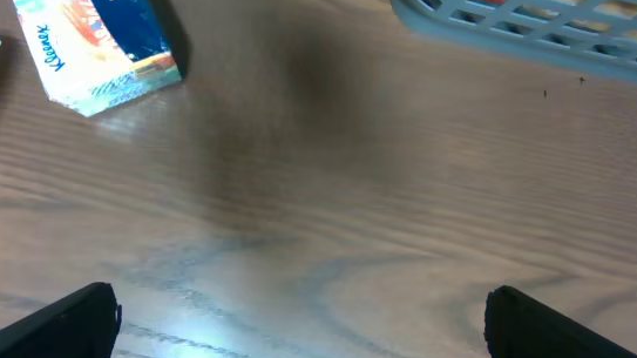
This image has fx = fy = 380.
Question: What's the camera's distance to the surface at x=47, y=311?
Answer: 7.4 centimeters

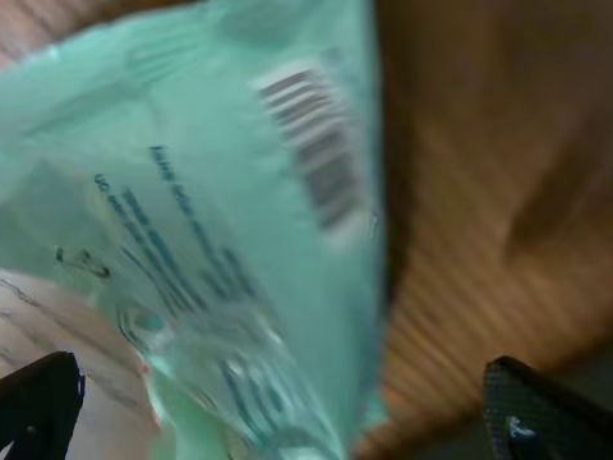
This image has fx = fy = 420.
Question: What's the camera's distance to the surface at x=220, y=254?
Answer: 6.1 centimeters

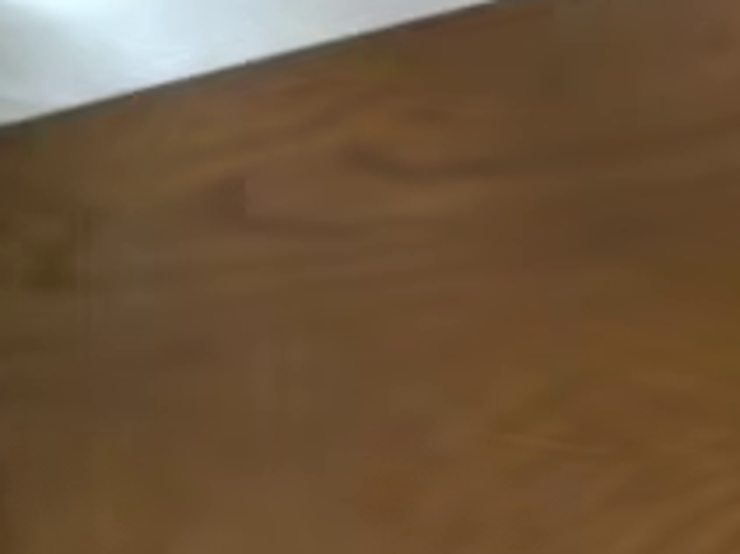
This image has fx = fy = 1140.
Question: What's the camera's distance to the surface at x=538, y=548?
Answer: 50.9 centimeters

